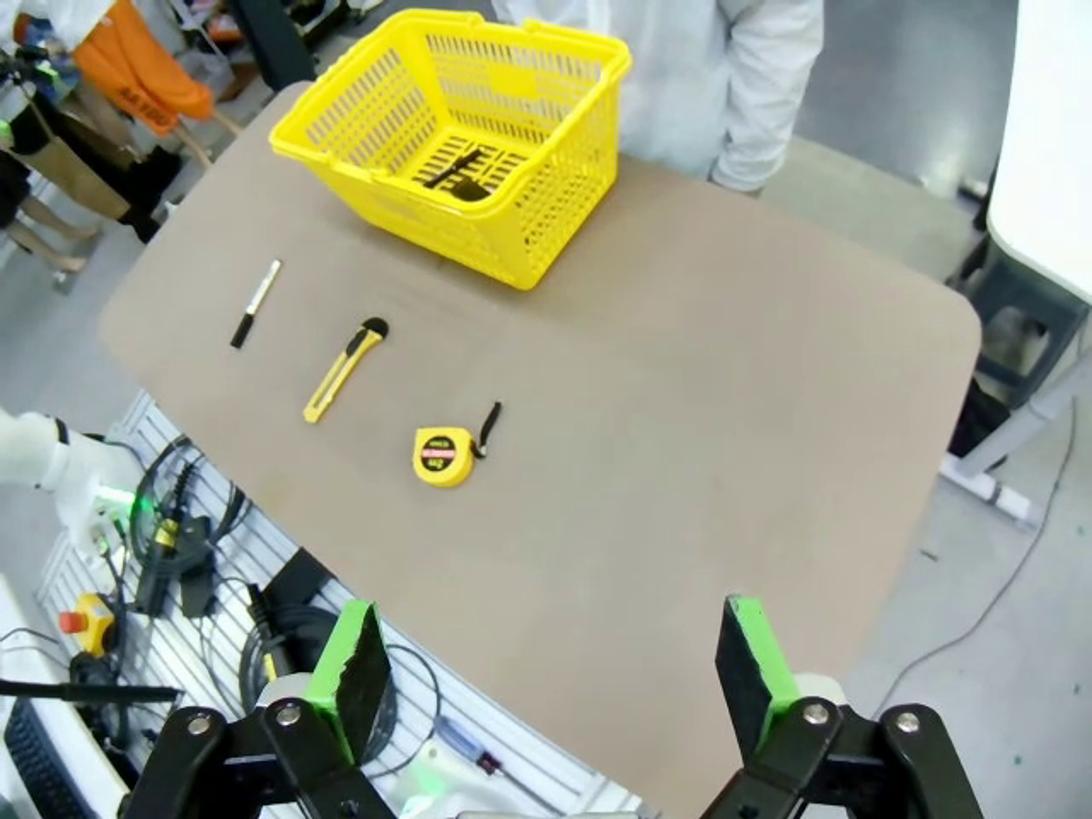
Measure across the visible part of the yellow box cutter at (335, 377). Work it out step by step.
Real span ≈ 14.4 cm
Endpoints: (304, 417), (382, 319)
Apparent span = sqrt((382 - 304)^2 + (417 - 319)^2) = 125 px
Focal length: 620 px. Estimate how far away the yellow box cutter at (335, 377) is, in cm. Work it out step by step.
Depth = focal length * real span / apparent span = 620 * 14.4 / 125 = 71.4 cm
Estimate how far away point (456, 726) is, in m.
0.66
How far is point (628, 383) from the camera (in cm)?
61.2
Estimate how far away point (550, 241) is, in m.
0.63
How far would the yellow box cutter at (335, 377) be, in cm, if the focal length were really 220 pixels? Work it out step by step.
Depth = focal length * real span / apparent span = 220 * 14.4 / 125 = 25.3 cm
